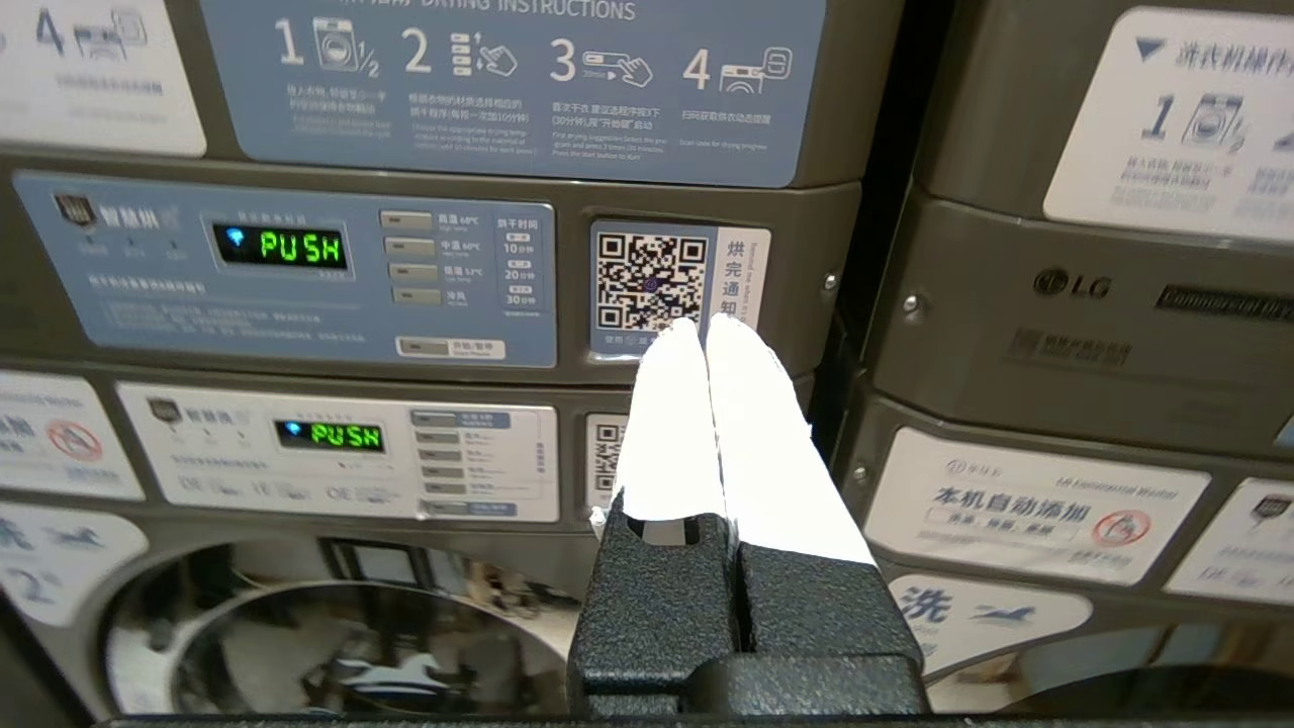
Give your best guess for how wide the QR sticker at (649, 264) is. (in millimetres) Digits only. 62
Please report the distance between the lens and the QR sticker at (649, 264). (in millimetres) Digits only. 370
